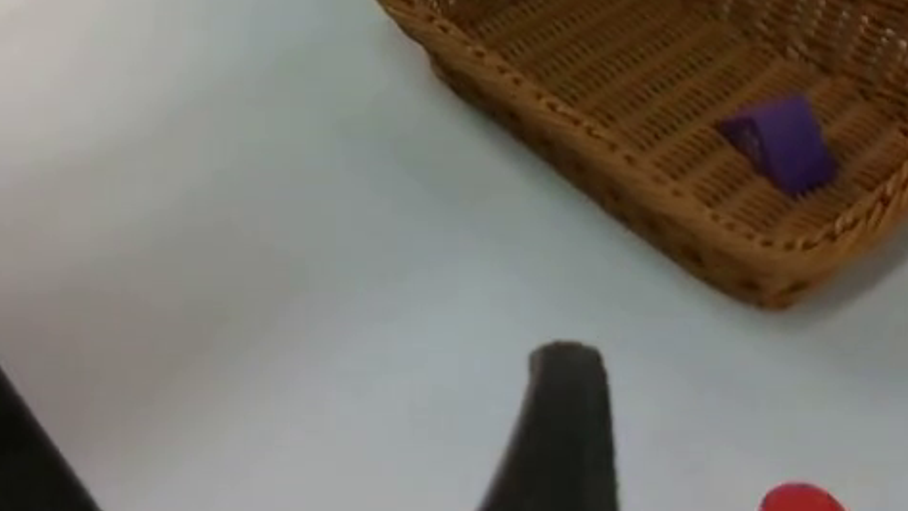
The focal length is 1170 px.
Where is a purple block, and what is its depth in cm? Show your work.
Position in the image: (778, 133)
Edges: (758, 105), (802, 192)
Size in pixels = sqrt((802 - 758)^2 + (192 - 105)^2) = 97 px
Actual size: about 4.5 cm
Distance from the camera = focal length * actual size / size in pixels = 1170 * 4.5 / 97 = 54.3 cm
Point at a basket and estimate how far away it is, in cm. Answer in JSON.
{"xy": [607, 0], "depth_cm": 67.0}
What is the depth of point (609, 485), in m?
0.089
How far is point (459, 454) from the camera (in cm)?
45.8
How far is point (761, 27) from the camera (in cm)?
63.7
